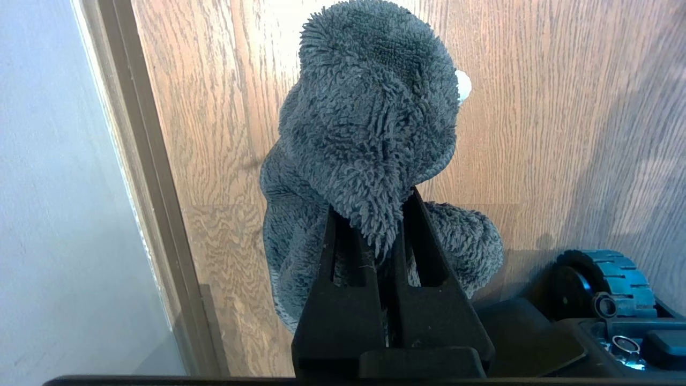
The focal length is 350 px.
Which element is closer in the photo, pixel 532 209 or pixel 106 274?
pixel 106 274

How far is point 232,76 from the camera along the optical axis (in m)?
0.444

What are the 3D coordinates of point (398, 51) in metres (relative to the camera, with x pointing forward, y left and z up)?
(0.105, -0.017, 0.044)

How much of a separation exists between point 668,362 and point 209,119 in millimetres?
572

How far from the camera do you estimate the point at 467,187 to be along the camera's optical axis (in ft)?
1.651

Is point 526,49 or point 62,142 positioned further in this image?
point 526,49

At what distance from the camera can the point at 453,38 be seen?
42.3cm

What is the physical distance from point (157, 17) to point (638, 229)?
72.6cm

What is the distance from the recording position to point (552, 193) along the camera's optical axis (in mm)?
505

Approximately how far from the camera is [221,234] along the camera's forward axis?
54.1 centimetres

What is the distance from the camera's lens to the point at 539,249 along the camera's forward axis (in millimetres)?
544

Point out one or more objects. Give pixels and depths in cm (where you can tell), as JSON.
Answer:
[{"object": "floor", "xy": [536, 133], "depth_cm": 46.9}, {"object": "cloth", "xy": [369, 124]}]

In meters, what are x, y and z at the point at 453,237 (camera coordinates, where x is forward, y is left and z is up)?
(0.117, -0.037, -0.013)

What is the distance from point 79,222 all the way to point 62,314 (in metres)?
0.090

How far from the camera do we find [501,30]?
0.417 metres

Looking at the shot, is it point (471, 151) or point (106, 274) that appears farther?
point (471, 151)

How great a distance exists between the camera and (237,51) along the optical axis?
1.416 feet

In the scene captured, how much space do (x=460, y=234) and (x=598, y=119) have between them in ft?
1.538
